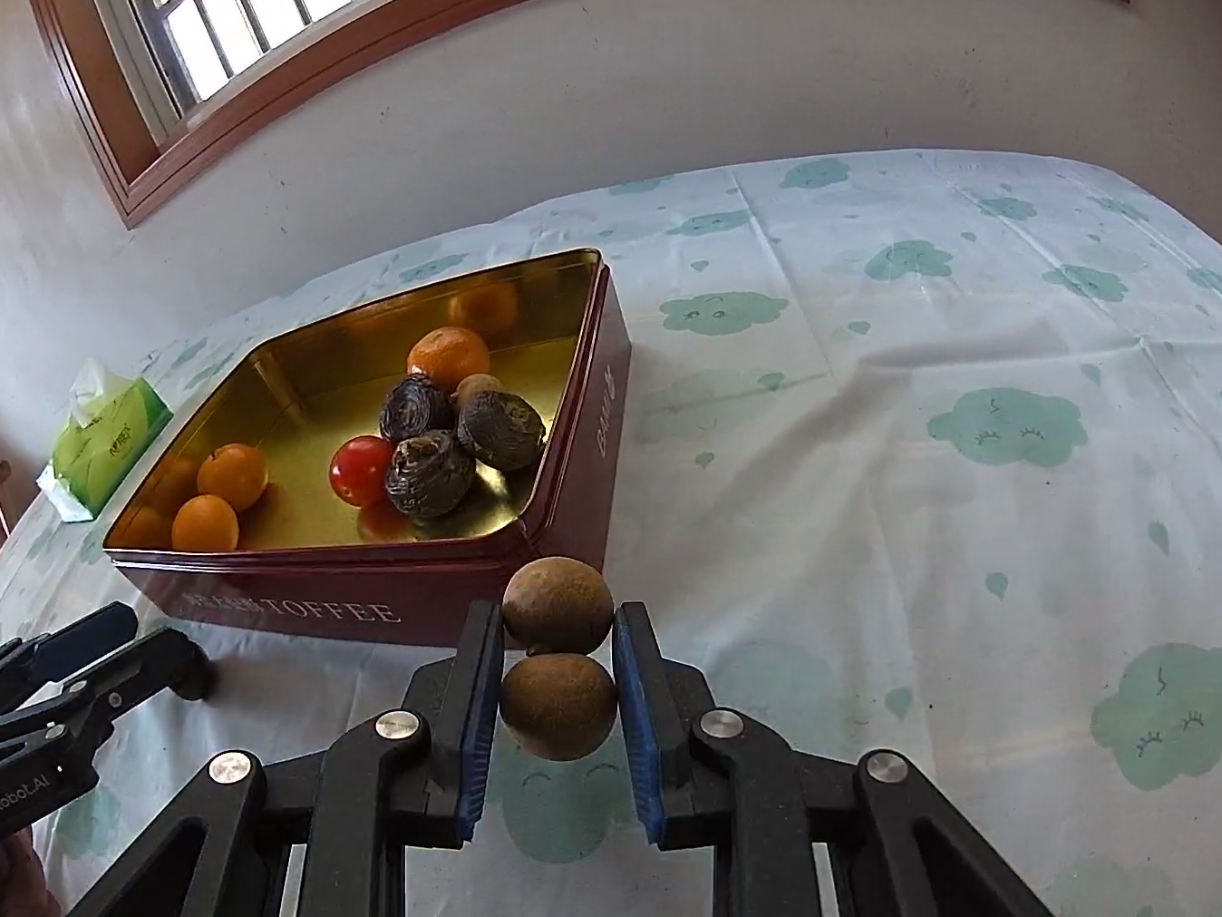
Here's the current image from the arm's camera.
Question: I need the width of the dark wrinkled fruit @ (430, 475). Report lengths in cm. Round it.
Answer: 3 centimetres

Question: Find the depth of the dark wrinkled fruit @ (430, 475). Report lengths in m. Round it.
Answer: 0.21 metres

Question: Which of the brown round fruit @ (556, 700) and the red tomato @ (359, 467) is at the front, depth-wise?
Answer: The brown round fruit

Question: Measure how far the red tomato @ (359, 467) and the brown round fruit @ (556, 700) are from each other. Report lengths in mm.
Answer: 151 millimetres

